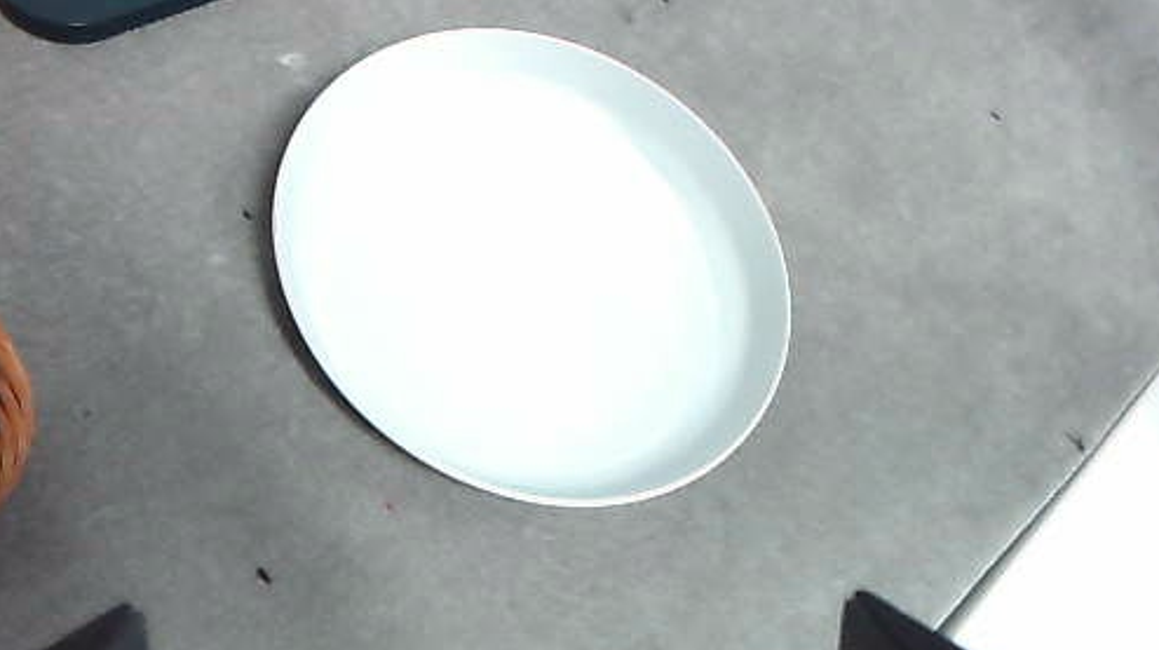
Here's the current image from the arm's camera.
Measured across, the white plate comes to 0.188 meters.
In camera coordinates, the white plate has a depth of 0.379 meters.
